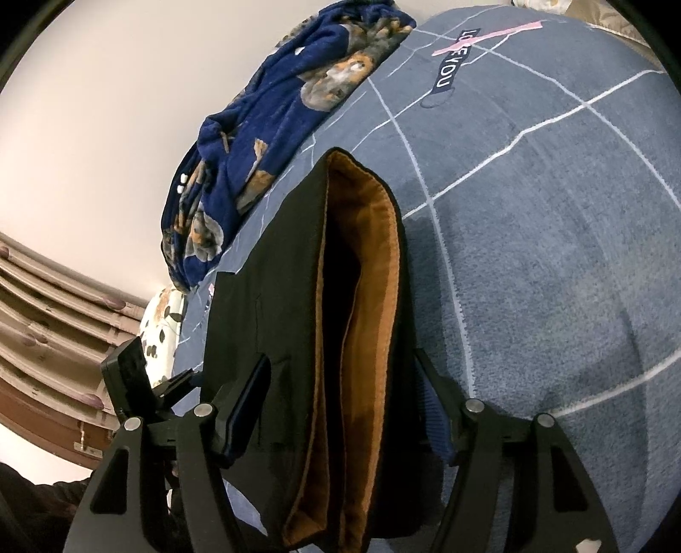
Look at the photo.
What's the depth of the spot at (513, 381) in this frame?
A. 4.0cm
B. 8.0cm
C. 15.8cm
B. 8.0cm
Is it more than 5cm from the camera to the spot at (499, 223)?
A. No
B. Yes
B. Yes
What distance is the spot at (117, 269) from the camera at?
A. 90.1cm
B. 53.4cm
A. 90.1cm
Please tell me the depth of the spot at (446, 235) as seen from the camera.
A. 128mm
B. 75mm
A. 128mm
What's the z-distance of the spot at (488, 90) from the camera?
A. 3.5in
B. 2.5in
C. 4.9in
C. 4.9in
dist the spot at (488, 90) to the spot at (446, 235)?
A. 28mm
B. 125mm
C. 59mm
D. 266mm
B. 125mm
